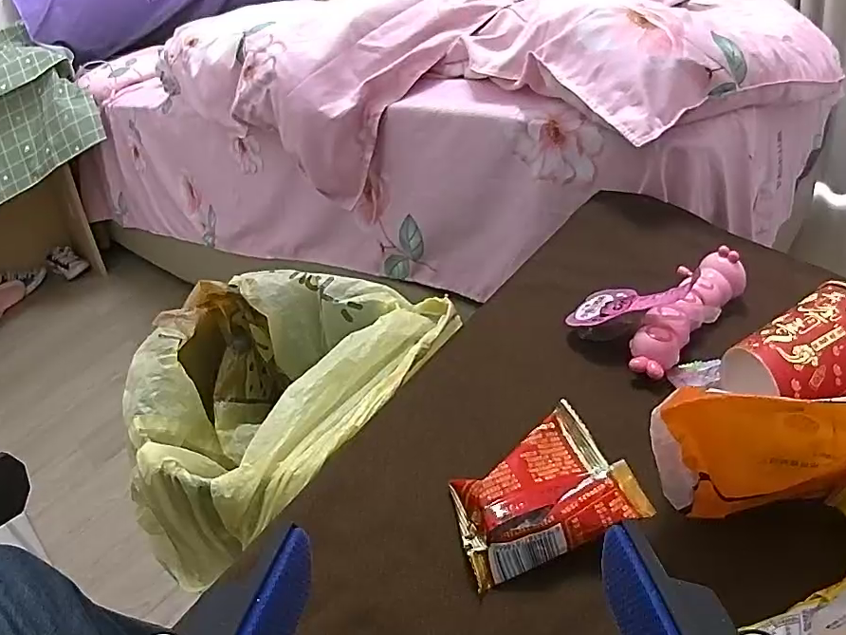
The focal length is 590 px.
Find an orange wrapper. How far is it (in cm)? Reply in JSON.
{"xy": [557, 492], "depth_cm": 25.7}
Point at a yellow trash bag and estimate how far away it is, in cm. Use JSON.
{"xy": [251, 380], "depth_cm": 46.8}
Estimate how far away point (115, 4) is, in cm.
142.1
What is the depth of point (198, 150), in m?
1.047
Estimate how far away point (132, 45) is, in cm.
150.9
